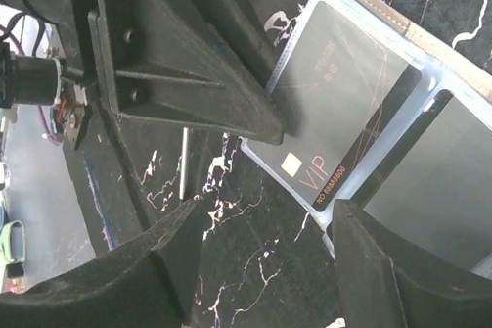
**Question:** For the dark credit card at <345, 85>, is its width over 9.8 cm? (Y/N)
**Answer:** N.

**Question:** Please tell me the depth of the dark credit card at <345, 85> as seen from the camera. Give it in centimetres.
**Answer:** 18.1 cm.

